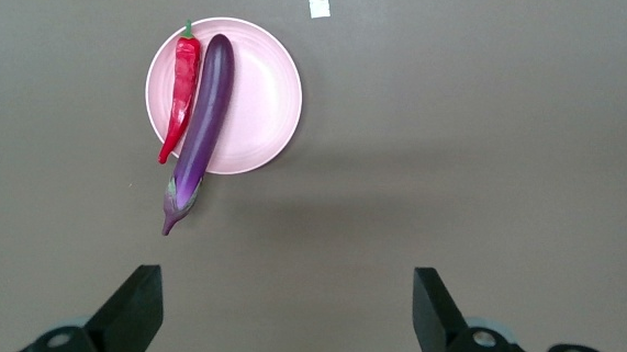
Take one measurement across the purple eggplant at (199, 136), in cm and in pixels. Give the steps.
Real span ≈ 23.3 cm
Edge pixels: (175, 224), (228, 39)
Span in the image = sqrt((228 - 175)^2 + (224 - 39)^2) = 192 px
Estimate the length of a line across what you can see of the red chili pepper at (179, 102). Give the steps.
Real span ≈ 14.7 cm
Edge pixels: (172, 149), (191, 32)
Span in the image = sqrt((191 - 172)^2 + (149 - 32)^2) = 119 px
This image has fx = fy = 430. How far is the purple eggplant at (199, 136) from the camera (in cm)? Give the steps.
Distance = focal length * real span / span in the image = 430 * 23.3 / 192 = 52.2 cm
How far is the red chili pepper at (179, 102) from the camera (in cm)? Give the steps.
Distance = focal length * real span / span in the image = 430 * 14.7 / 119 = 53.1 cm
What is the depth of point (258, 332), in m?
0.597
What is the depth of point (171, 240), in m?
0.585
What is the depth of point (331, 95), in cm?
55.5
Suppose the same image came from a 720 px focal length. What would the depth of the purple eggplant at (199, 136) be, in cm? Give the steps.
Distance = focal length * real span / span in the image = 720 * 23.3 / 192 = 87.4 cm
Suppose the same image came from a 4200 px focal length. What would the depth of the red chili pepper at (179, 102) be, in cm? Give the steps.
Distance = focal length * real span / span in the image = 4200 * 14.7 / 119 = 518.8 cm
